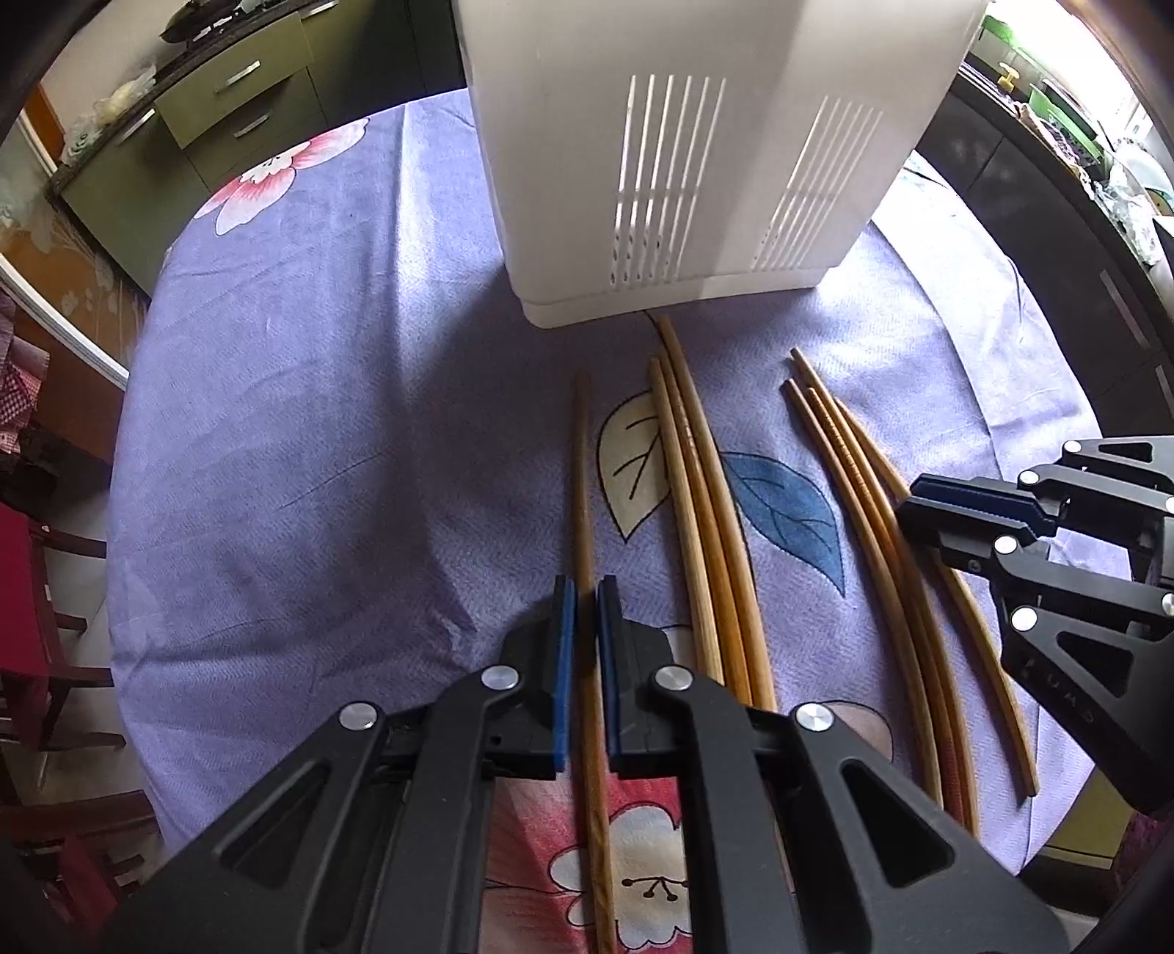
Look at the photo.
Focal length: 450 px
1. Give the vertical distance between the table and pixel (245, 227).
0.0 centimeters
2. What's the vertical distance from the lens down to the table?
13.3 centimeters
